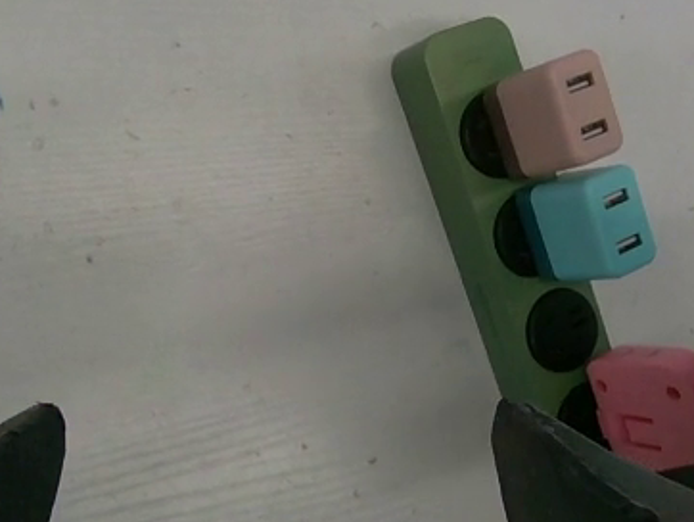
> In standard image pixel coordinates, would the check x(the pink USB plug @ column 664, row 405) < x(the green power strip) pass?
No
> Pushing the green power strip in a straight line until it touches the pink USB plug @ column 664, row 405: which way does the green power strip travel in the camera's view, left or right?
Right
